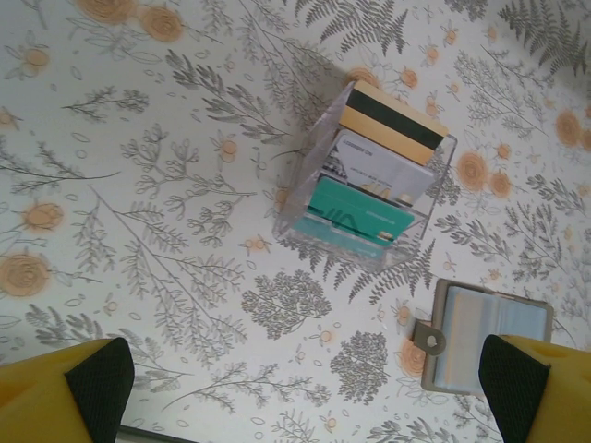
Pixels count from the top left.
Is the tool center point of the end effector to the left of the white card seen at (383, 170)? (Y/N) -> Y.
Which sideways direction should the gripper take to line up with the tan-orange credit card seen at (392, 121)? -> Right.
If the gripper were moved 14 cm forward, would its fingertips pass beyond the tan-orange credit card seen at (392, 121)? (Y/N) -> N.
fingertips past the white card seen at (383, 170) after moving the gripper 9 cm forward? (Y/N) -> N.
